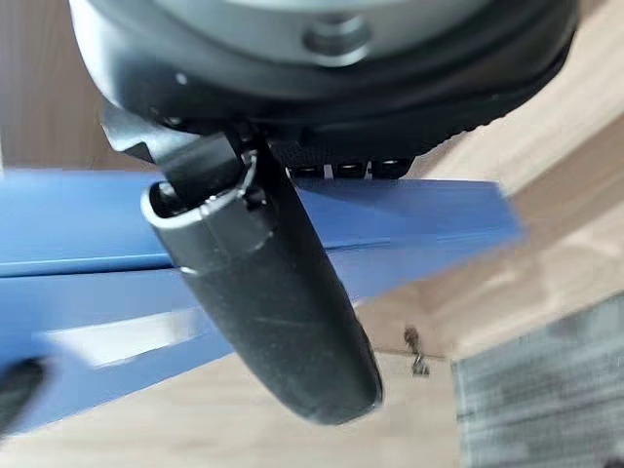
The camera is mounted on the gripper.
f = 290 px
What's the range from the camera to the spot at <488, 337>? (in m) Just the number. 0.558
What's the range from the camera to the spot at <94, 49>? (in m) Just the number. 0.044
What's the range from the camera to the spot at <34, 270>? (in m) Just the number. 0.072
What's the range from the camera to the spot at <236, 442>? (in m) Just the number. 0.350
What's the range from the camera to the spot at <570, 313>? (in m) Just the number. 0.486
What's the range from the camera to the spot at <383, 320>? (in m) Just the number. 0.576
